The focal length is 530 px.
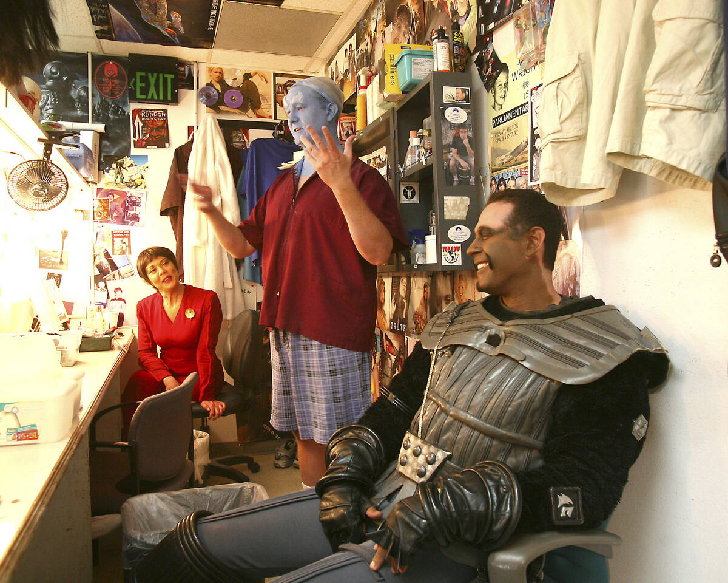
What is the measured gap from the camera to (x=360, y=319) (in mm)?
1864

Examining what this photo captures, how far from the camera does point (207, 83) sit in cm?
417

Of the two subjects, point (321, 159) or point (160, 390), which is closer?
point (321, 159)

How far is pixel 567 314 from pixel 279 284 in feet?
3.47

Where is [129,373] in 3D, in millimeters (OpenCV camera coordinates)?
(-1702, 592, 3820)

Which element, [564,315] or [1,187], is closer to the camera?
[564,315]

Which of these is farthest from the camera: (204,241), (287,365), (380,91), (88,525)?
(204,241)

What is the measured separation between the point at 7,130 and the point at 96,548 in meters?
1.86

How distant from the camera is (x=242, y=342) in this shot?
11.7 feet

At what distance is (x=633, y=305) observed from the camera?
1.37 meters

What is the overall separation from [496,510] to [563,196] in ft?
2.70

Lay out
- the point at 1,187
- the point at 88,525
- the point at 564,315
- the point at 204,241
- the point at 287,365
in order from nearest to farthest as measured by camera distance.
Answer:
the point at 564,315 < the point at 88,525 < the point at 287,365 < the point at 1,187 < the point at 204,241

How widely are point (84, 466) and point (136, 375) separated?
177 cm

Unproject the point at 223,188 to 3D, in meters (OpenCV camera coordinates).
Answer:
(-1.03, -0.75, 3.86)

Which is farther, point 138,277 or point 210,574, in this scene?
point 138,277

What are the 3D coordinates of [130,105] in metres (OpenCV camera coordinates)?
(-1.79, -1.42, 4.04)

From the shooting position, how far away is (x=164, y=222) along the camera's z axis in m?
4.11

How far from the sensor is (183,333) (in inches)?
126

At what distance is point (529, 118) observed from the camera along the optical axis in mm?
1726

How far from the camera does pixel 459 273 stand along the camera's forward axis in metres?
2.28

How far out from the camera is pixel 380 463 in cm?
137

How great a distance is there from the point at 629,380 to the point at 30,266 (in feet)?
11.7

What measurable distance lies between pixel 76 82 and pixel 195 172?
46.3 inches
